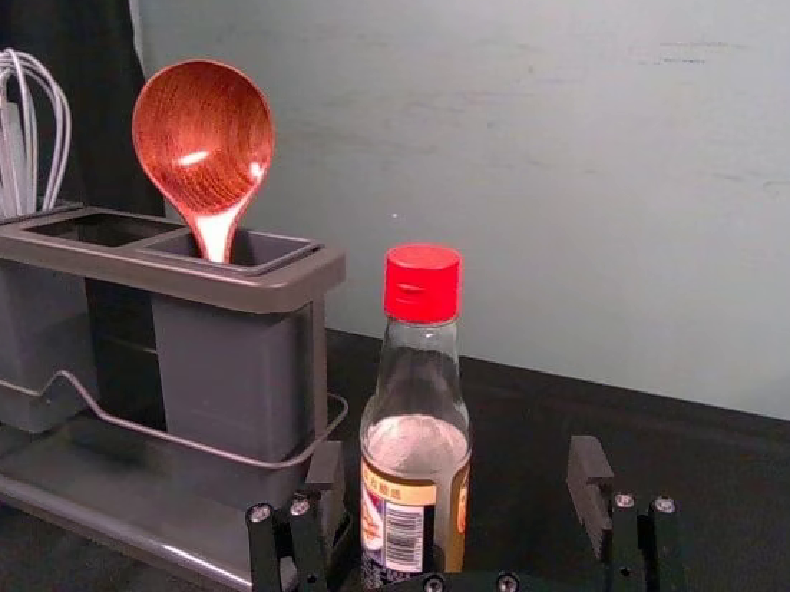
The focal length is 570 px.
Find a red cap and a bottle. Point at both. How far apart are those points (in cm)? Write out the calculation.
Red cap: pixel (423, 273), depth ≈ 20.2 cm
Bottle: pixel (416, 419), depth ≈ 22.1 cm
Gap across the image ≈ 5.8 cm
Depth gap = 22.1 − 20.2 = 1.9 cm
Total distance = √(gap across the image² + depth gap²) = √(5.8² + 1.9²) = 6.1 cm
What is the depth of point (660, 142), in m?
0.68
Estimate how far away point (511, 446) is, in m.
0.38
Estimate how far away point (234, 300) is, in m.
0.21
